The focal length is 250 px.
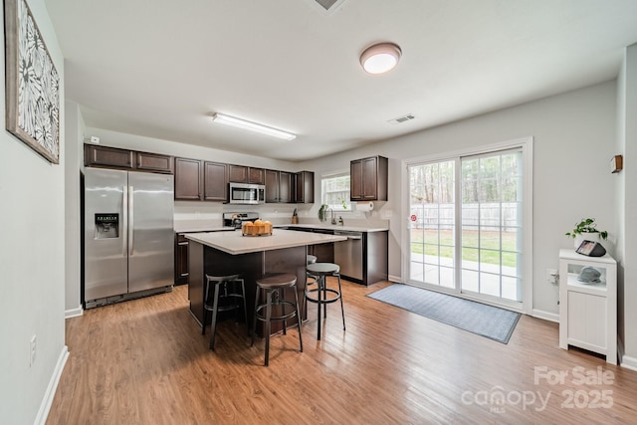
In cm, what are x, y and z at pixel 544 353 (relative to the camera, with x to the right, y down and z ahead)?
(197, 123, 215)

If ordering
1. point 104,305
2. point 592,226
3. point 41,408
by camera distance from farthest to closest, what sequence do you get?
point 104,305 → point 592,226 → point 41,408

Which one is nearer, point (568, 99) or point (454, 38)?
point (454, 38)

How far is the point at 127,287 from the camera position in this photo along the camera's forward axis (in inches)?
135

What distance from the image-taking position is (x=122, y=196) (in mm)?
3383

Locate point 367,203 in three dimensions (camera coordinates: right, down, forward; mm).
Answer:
(929, -169, 4648)

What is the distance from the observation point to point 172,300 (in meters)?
3.47

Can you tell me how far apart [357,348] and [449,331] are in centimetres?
105

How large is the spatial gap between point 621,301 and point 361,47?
302 centimetres

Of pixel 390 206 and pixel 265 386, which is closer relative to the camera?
pixel 265 386

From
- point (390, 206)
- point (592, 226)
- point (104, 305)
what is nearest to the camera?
point (592, 226)

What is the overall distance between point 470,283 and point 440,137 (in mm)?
2172

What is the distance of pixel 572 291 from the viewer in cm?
218

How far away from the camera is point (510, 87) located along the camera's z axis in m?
2.56

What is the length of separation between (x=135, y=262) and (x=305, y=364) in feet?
9.67

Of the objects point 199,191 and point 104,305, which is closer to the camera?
point 104,305

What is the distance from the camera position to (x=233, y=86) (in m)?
2.54

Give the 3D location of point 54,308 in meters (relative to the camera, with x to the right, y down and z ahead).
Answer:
(-1.98, 0.72, 1.85)

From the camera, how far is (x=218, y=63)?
216 centimetres

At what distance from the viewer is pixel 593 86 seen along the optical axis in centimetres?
254

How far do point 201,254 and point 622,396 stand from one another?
139 inches

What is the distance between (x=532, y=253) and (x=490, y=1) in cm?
271

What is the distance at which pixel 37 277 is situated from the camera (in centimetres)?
147
